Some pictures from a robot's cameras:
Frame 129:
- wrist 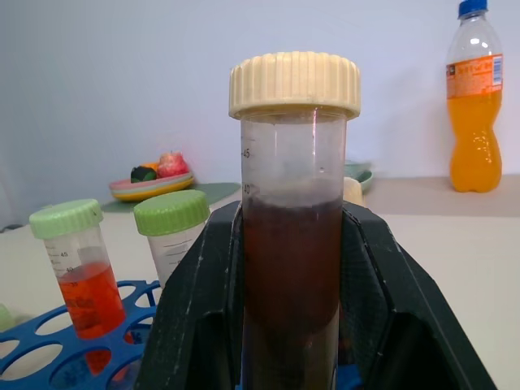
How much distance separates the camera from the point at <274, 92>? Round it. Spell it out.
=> Seven centimetres.
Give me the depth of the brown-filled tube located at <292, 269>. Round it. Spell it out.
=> Eight centimetres.
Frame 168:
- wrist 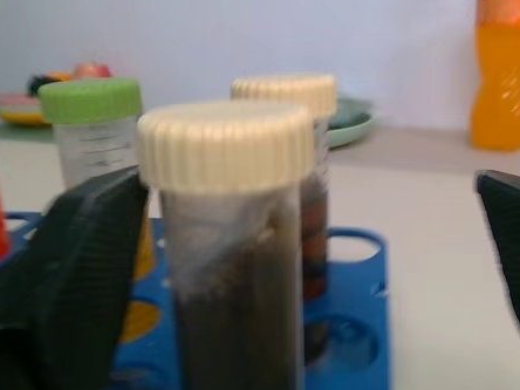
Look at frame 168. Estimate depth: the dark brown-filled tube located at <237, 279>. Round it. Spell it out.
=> Eight centimetres.
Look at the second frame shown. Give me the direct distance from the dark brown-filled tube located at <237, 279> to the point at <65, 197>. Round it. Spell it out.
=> Three centimetres.
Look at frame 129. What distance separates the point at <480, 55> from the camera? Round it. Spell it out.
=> Forty centimetres.
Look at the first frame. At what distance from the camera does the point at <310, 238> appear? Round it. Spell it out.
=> Eight centimetres.
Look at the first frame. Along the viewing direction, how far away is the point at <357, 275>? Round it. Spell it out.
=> Seven centimetres.
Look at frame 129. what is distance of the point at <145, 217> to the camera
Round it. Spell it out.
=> Fourteen centimetres.
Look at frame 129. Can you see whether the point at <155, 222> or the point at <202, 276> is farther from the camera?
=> The point at <155, 222>.
